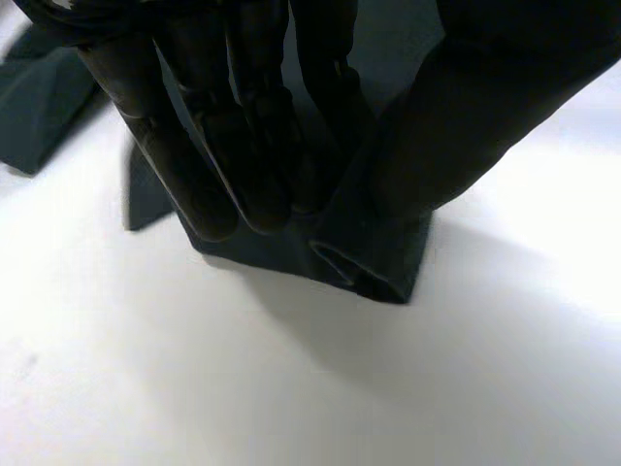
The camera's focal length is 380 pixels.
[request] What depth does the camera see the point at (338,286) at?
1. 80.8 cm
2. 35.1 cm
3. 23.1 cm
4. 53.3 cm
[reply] 2
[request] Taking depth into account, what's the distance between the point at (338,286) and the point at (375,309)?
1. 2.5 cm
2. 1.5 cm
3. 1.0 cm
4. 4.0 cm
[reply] 4
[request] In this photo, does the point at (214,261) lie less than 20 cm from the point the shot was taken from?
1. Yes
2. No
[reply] 2
